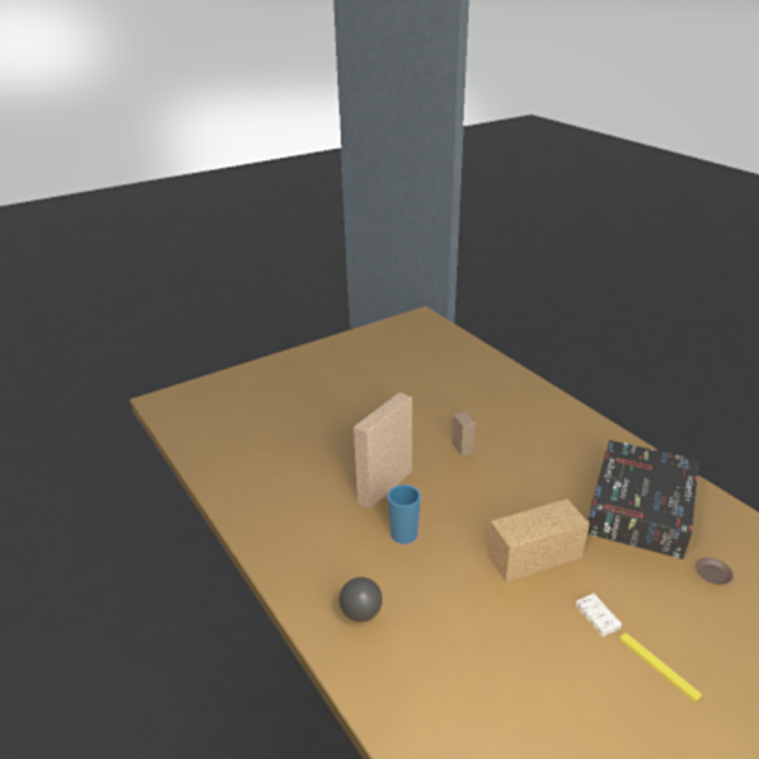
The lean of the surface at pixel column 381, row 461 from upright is 0 degrees.
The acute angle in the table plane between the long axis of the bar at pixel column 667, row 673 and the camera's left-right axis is 54 degrees.
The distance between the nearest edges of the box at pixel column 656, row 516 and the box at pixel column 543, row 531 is 3.1 centimetres.
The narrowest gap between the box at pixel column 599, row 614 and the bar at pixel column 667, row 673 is 1.1 centimetres.
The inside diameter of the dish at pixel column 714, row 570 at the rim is 4.6 centimetres.
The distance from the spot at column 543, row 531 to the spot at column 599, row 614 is 12.6 centimetres.
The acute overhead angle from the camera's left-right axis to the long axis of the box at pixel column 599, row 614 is 66 degrees.
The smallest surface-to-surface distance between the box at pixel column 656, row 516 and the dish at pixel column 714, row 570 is 1.7 centimetres.
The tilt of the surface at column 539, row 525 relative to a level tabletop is 0 degrees.
